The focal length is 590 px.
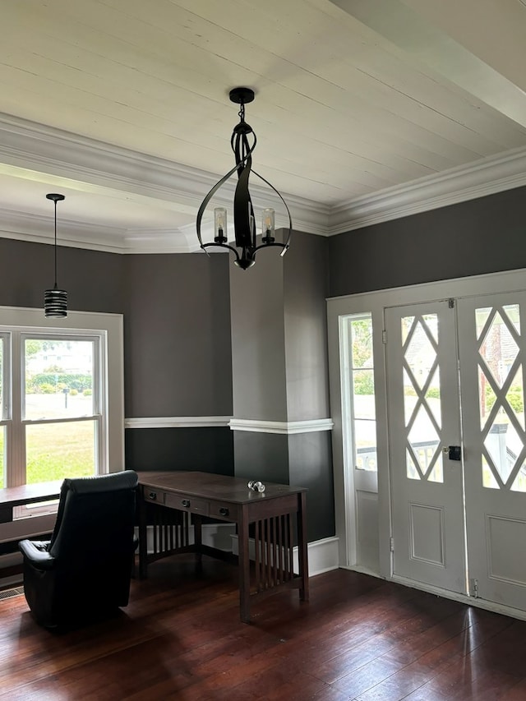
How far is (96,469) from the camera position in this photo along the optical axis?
5074 millimetres

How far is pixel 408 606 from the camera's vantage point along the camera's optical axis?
3.82 m

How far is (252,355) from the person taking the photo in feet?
15.4

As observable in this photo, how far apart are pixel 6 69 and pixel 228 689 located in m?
3.01

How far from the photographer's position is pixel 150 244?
17.3 feet

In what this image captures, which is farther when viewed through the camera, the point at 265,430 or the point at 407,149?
the point at 265,430

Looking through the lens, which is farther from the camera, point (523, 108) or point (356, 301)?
point (356, 301)

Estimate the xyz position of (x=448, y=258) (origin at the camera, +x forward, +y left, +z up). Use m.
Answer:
(4.04, -1.27, 0.63)

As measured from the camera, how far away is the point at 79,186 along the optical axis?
11.4ft

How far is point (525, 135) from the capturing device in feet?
11.0

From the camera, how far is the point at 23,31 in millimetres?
2260

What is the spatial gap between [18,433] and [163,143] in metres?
2.64

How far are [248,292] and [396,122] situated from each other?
76.9 inches

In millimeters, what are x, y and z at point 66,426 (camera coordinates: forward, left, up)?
(4941, 1643, -634)

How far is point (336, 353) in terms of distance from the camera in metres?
4.71

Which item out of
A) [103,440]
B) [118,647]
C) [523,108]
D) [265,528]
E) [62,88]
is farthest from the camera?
[103,440]

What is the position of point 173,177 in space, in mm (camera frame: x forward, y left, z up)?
(3738, 571, 1095)

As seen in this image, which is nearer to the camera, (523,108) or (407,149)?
(523,108)

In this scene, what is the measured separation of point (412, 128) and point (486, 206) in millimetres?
946

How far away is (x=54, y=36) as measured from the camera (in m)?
2.30

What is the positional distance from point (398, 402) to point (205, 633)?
2.02m

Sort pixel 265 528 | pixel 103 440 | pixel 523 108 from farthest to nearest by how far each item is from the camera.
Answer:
pixel 103 440, pixel 265 528, pixel 523 108

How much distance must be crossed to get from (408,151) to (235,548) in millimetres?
3384
